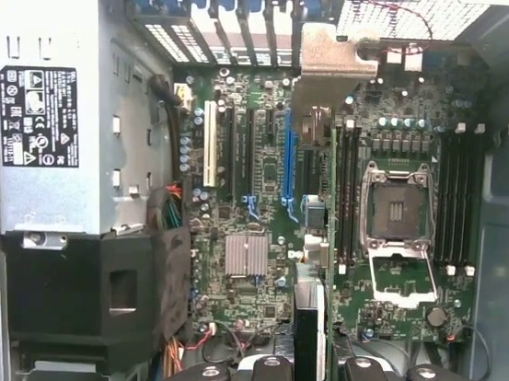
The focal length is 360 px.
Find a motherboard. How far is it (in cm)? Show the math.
Location: (408, 146)
Endpoints: (191, 196), (478, 196)
Size in the image = 478 - 191 = 287 px
True size ~ 30.3 cm
Depth = focal length * true size / size in the image = 360 * 30.3 / 287 = 38.0 cm
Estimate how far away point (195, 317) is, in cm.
39.4
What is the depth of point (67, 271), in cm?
24.2
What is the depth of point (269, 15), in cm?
26.6
